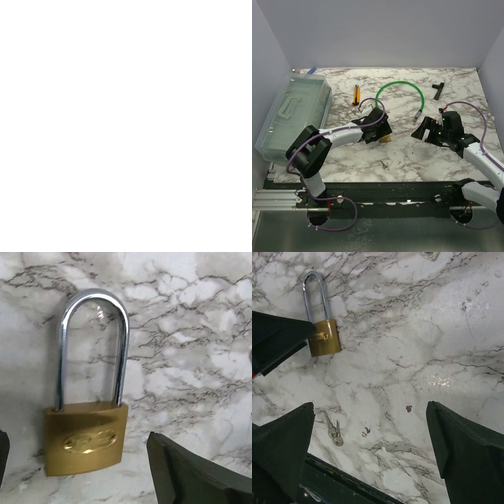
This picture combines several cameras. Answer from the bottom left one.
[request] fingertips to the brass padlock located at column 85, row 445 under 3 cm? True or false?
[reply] true
